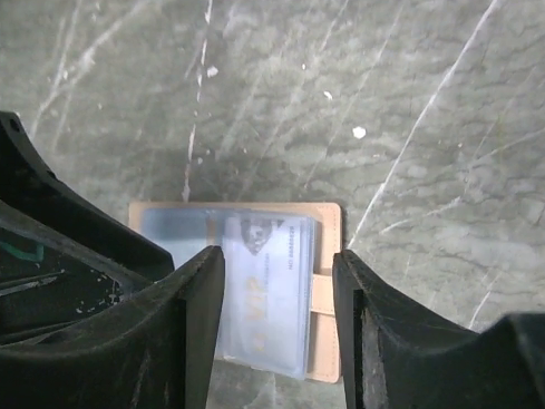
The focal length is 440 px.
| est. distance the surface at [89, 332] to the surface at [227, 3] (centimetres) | 26.1 |
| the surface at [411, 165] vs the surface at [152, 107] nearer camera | surface at [411, 165] |
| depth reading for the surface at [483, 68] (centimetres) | 21.9 |
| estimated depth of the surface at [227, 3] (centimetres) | 29.1 |
